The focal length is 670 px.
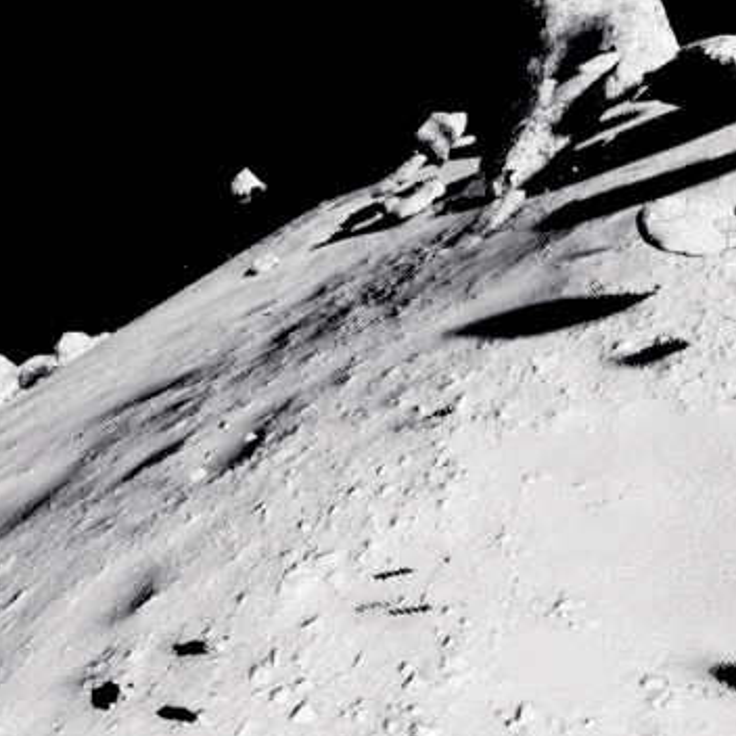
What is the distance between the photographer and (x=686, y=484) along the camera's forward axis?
241 cm

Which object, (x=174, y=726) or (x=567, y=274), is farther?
(x=567, y=274)

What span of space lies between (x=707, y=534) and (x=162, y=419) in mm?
4715

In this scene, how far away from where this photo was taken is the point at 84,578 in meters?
3.30

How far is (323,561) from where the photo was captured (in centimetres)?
262

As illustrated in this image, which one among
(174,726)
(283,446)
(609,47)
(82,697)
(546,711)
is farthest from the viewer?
(609,47)

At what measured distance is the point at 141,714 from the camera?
2184 mm

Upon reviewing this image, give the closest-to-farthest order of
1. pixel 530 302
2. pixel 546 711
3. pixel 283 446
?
pixel 546 711
pixel 283 446
pixel 530 302

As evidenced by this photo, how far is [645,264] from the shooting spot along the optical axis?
167 inches

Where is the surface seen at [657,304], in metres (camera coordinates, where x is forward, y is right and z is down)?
(3.67, 1.57, -0.32)

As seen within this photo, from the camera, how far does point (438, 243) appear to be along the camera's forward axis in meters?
7.72

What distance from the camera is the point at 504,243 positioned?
6.47 m

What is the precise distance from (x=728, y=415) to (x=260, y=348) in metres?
4.84

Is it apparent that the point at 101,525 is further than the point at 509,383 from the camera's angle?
Yes

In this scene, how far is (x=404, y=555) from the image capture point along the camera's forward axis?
2.52 meters

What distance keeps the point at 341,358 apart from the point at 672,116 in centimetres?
610

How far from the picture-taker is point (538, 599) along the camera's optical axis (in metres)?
2.14

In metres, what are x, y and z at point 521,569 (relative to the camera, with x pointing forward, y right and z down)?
(2.28, 0.54, 0.72)

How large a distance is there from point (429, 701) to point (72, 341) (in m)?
10.9

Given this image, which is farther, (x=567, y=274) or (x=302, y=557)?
(x=567, y=274)

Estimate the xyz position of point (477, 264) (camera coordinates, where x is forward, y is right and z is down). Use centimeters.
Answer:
(619, 99, -88)

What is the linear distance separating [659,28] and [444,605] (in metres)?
13.2

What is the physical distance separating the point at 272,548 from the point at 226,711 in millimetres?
800
